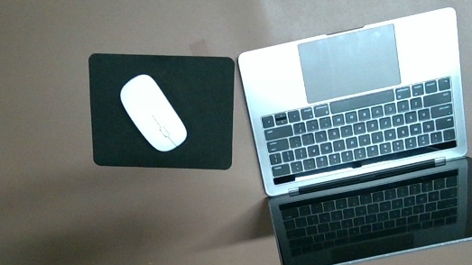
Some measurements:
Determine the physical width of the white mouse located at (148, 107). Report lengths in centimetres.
5.6 cm
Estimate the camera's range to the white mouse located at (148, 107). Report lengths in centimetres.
48.3 cm
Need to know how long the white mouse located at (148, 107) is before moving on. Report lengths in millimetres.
112 mm
